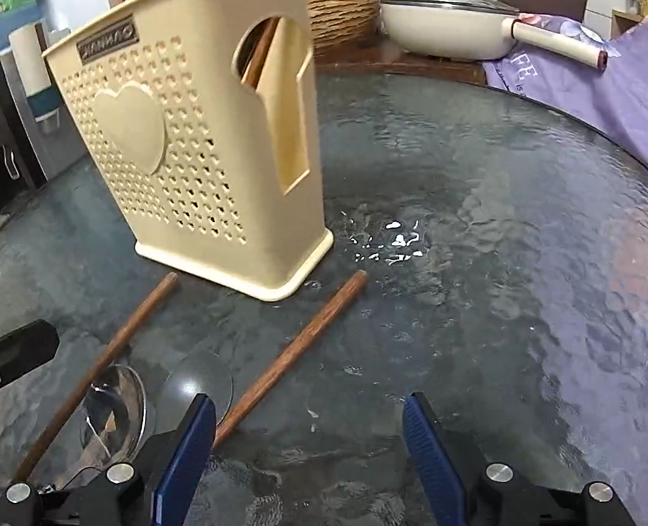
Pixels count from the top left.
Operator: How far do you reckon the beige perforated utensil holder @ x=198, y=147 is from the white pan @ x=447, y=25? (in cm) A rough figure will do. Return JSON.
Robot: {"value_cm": 61}
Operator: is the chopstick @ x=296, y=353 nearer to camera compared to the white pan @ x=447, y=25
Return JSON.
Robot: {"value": true}
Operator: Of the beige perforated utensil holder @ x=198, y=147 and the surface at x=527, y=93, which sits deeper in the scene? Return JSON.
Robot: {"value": "surface at x=527, y=93"}
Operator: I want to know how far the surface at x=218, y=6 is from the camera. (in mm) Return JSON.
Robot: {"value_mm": 98}
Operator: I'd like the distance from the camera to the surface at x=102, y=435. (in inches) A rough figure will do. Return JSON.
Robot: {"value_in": 6}
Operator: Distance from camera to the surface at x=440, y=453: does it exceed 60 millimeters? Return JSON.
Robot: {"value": true}
